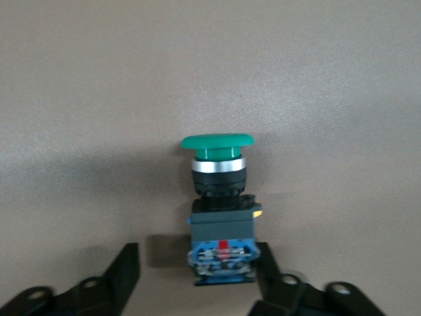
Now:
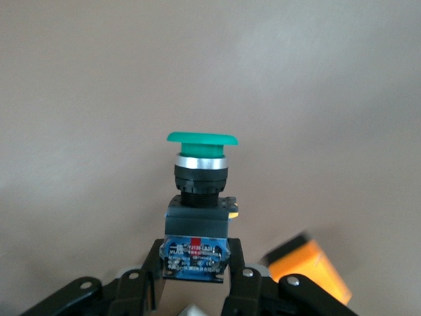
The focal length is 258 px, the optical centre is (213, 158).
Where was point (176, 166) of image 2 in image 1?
moved
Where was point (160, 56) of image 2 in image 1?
[10, 75]
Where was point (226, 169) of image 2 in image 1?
moved
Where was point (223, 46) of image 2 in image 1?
[147, 99]
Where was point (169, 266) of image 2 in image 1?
on the gripper
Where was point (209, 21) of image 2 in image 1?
[135, 41]
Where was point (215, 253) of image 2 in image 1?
moved
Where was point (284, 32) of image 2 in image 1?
[282, 115]
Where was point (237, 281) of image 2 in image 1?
on the gripper
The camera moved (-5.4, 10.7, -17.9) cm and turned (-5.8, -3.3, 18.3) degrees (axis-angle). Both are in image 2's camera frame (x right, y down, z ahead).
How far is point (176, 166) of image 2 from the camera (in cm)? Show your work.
In image 1: it moved, so can't triangulate
Depth by eye ≈ 13.7 cm
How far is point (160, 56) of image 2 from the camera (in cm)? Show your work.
In image 1: (10, 75)
Lens distortion: small
Without the rotation = (10, 75) rotated by (5.8, 3.3, -18.3) degrees = (9, 116)
Shift in x = 9 − 160 = -151 px
Pixels from centre = 9 − 213 = -204 px
Depth = (focal length × move right − pixels from centre × move ahead) / shift = (258 × (-5.4) − (-204) × (-17.9)) / (-151) = (-1393.2 − 3651.6) / (-151) = -5044.8 / (-151) = 33.4 cm
